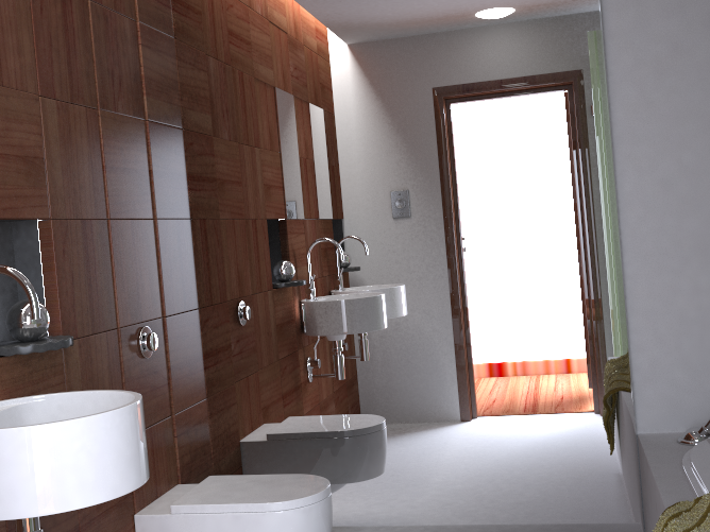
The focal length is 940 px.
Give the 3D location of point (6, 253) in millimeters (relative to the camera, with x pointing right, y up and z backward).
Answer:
(-893, 33, -2394)

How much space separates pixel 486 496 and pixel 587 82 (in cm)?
138

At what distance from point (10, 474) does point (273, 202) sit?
169 cm

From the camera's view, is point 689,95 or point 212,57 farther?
point 212,57

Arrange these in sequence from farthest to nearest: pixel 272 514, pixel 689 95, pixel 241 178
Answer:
pixel 241 178, pixel 689 95, pixel 272 514

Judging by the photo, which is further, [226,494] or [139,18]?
[139,18]

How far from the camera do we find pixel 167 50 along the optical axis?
10.5ft

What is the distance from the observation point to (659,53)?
2975mm

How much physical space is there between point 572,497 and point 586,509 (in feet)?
0.18

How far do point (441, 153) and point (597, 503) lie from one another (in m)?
1.24

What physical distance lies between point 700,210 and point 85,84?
6.24 ft

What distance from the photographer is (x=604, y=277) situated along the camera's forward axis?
119 inches

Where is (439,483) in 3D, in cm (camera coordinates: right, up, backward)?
(28, -73, -317)

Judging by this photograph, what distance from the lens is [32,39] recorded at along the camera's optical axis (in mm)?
2376

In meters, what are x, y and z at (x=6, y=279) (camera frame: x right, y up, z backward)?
(-0.89, -0.04, -2.38)

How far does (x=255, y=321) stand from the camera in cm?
327

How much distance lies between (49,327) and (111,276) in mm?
322

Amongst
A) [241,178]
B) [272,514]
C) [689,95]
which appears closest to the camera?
[272,514]

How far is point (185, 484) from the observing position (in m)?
3.02

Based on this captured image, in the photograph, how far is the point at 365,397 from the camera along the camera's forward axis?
126 inches

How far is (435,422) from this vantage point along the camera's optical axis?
10.4 ft

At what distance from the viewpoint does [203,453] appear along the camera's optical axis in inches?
128

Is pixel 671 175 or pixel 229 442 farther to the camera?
pixel 229 442
